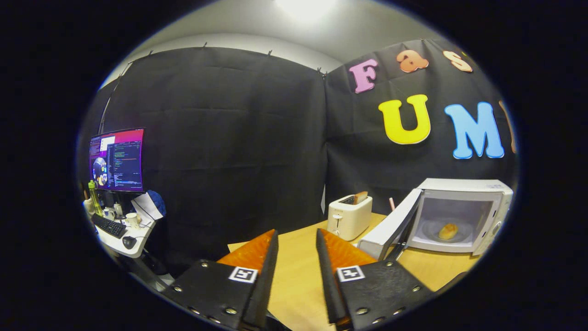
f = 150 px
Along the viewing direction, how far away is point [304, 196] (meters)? About 0.988 meters.
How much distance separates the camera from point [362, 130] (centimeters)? About 83.8 centimeters.
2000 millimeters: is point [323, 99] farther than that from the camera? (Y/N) N.
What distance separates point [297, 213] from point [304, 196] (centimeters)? About 13.4 centimeters.
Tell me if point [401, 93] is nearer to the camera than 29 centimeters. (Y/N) N.
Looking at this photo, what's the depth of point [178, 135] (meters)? About 0.578 meters.
